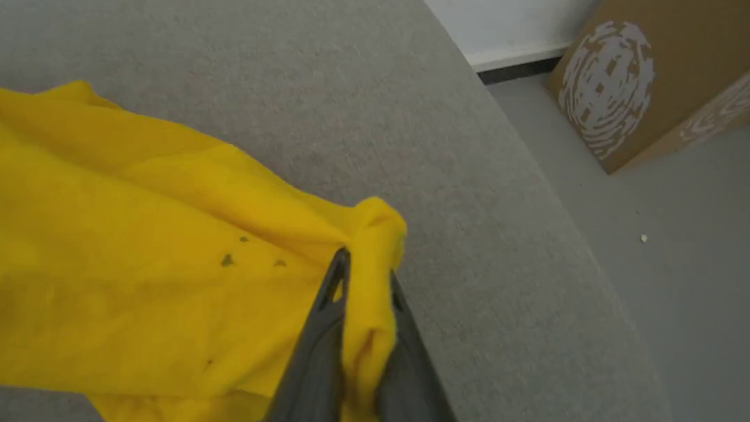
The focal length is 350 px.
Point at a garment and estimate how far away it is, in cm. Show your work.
Location: (125, 254)
Opposite edges: (89, 398), (186, 127)
Apparent span = √((186 − 89)² + (398 − 127)²) = 288 px
Actual span ≈ 13.3 cm
Distance = focal length × actual span ÷ apparent span = 350 × 13.3 ÷ 288 = 16.2 cm
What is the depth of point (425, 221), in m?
0.195
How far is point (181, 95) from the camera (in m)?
0.220
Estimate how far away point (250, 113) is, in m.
0.218
